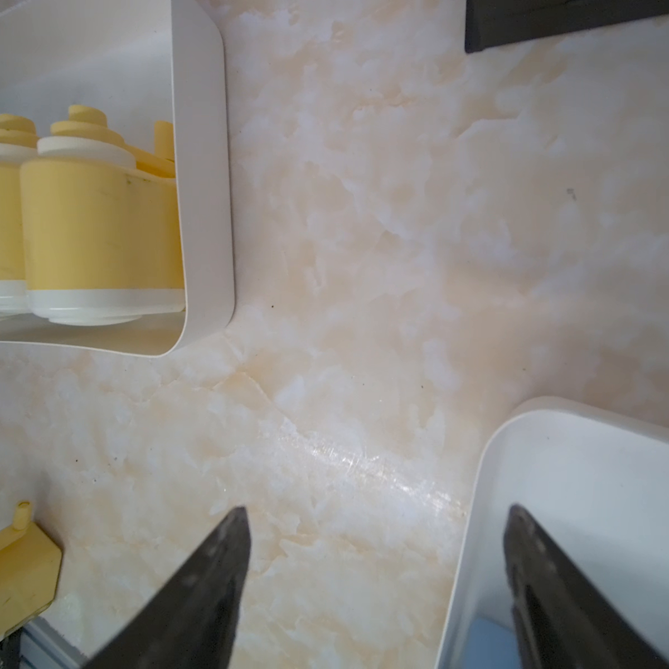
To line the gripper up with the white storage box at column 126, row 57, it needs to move 16.5 cm to the left.
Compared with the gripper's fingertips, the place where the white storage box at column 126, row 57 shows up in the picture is higher.
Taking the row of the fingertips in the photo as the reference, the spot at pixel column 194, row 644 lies below it.
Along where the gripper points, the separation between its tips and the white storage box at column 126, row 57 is 22.5 cm.
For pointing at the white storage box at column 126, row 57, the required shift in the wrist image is up.
